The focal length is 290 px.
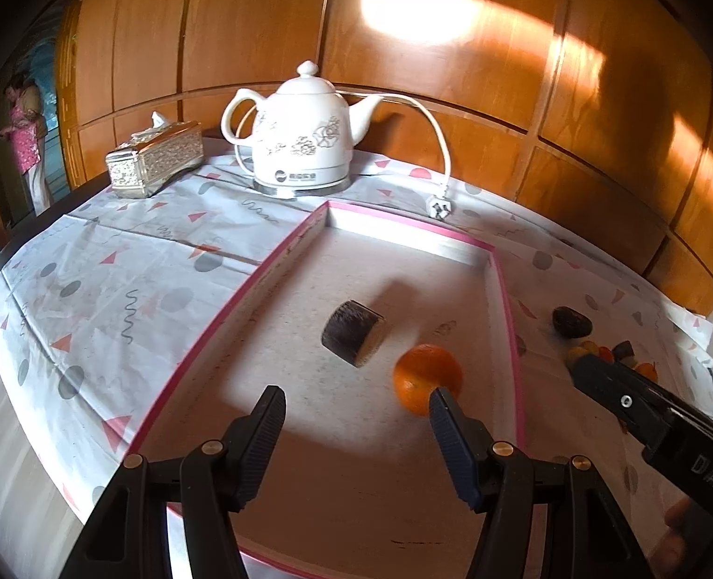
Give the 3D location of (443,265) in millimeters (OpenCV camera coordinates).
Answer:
(88, -26, 284)

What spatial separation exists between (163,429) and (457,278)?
26.8 centimetres

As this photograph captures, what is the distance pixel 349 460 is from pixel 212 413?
8.2 cm

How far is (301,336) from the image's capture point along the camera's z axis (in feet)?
0.635

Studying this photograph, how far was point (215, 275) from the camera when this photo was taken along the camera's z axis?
0.237 metres

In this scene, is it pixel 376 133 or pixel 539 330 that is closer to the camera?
pixel 539 330

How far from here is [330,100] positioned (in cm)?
32.1

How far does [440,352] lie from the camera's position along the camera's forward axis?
155mm

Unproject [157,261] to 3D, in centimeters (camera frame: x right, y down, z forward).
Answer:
(-20.5, -3.3, 24.5)

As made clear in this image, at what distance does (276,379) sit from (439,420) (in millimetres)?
105

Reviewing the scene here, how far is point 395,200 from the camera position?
402 mm

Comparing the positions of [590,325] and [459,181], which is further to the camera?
[459,181]

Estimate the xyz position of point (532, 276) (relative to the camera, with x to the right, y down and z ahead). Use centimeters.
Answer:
(21.8, -2.0, 30.8)

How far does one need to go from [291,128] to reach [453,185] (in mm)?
270

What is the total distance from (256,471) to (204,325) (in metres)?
0.152

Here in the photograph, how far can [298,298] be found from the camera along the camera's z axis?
221mm

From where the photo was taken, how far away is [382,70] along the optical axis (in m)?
0.383

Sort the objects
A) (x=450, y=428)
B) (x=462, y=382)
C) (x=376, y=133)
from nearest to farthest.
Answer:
(x=450, y=428) → (x=462, y=382) → (x=376, y=133)

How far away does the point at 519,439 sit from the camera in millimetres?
121

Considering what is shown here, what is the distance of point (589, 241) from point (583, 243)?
3.1cm

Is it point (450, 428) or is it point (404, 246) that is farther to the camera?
point (404, 246)

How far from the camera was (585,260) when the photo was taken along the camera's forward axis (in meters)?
0.382

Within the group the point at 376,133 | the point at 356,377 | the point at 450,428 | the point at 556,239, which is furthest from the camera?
the point at 376,133
